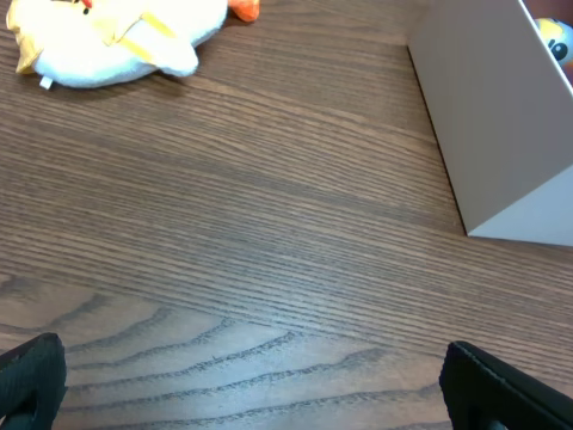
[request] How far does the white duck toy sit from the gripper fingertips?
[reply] 19.7 cm
